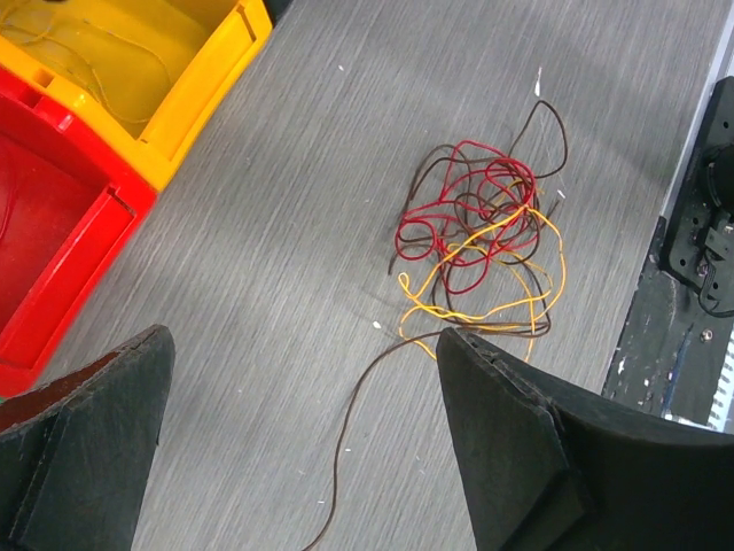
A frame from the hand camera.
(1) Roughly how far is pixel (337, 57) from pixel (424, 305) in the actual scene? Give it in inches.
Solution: approx. 7.0 inches
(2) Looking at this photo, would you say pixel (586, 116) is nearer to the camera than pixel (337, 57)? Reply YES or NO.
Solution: NO
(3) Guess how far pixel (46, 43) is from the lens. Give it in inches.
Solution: approx. 10.3 inches
